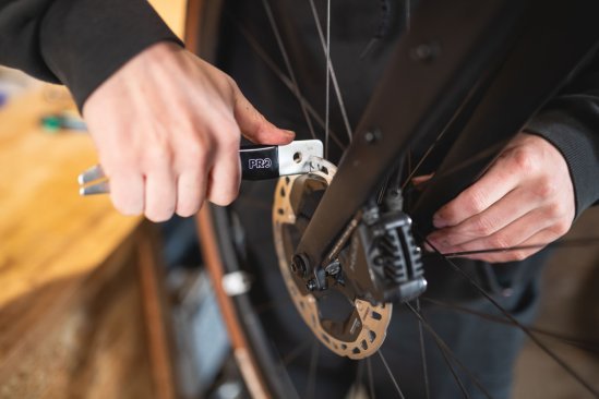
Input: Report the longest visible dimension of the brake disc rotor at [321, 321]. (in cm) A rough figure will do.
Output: 14
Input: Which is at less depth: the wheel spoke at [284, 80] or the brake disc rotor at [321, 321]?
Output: brake disc rotor
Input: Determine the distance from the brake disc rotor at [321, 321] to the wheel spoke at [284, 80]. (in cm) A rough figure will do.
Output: 23
